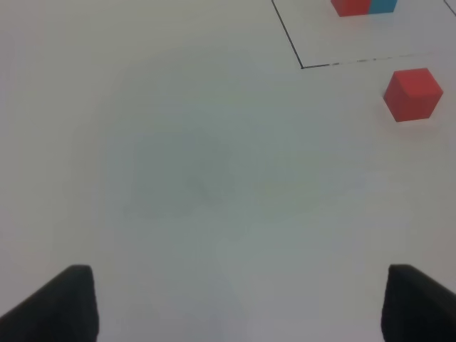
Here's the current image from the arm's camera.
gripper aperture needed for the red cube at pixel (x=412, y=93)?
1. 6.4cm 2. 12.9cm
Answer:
1
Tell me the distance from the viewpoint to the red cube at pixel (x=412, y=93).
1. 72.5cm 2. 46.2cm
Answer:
2
